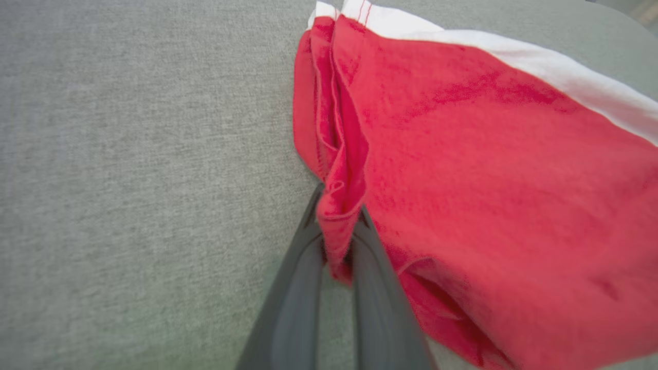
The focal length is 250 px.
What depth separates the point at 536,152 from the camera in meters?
0.128

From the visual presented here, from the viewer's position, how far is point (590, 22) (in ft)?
0.847

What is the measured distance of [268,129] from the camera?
0.114 meters

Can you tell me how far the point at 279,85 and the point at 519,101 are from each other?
13.7 cm

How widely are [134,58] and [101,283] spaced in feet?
0.337

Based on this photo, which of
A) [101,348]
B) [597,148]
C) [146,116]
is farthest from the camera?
[597,148]

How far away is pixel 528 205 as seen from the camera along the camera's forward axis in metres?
0.111

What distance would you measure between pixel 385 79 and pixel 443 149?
4.7 cm

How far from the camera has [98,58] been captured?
0.114 metres

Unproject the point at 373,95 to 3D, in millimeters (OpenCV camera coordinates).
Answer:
(23, -42, 126)

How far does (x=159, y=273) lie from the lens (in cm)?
8.4

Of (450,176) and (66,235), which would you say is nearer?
(66,235)

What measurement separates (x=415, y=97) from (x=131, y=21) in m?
0.157

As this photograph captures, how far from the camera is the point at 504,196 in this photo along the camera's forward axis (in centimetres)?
11.1

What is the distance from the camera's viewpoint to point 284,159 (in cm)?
10.9

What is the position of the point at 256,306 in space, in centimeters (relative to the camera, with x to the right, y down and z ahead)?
(-2.5, 4.4, 8.5)

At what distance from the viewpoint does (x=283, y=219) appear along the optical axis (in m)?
0.099

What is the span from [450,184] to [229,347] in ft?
0.348

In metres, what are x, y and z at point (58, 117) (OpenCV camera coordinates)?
(-0.113, -0.025, 0.098)

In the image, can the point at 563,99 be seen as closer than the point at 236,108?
No

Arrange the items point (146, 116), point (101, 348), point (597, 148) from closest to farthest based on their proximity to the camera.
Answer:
point (101, 348) < point (146, 116) < point (597, 148)

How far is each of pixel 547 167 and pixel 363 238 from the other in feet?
0.368

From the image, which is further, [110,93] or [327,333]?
[110,93]
